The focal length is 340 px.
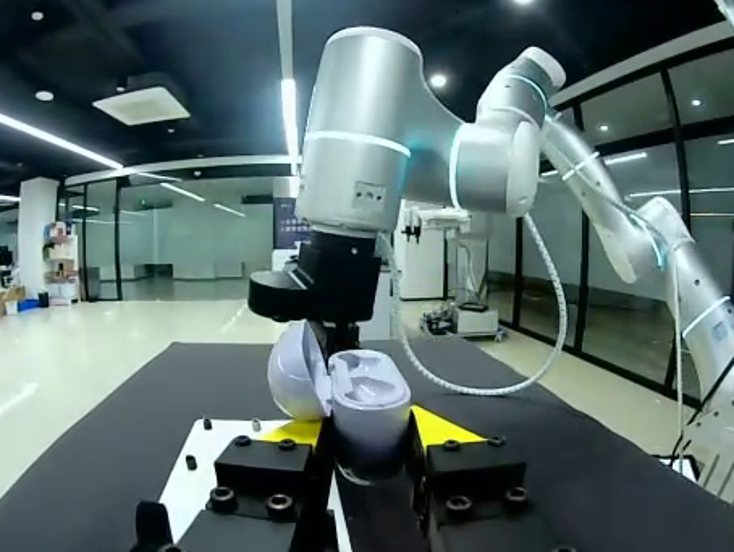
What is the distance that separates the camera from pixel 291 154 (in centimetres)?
491.9

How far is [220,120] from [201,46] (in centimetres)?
159.1

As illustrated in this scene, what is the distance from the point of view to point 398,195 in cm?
29.4

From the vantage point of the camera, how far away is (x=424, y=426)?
110mm

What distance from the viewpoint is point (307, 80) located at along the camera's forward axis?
3092 millimetres

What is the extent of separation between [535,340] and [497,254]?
1175 millimetres

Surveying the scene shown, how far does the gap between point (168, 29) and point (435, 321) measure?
139.31 inches

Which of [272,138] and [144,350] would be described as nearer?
[144,350]

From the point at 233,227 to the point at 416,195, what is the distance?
5.081 m

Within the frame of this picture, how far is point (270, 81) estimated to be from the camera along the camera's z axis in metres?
3.072

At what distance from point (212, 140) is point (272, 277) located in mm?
4982

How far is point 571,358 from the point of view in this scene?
2.292m

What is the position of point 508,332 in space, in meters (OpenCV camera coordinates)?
(1.403, 0.561, 3.152)

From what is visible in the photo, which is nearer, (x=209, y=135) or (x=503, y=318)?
(x=503, y=318)

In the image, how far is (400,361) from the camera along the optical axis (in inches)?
24.24

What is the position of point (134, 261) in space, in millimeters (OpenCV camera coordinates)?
(-3897, -262, 4760)

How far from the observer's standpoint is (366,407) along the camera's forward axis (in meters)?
0.115

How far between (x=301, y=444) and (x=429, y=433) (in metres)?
0.043

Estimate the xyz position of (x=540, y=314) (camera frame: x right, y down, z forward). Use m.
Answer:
(1.650, 0.365, 2.931)

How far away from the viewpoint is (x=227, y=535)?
5.8 cm

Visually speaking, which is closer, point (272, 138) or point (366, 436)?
point (366, 436)

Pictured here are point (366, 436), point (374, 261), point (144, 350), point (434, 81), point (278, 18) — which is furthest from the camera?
point (434, 81)

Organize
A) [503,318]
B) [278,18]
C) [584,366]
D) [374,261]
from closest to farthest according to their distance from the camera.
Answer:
[374,261] < [278,18] < [584,366] < [503,318]
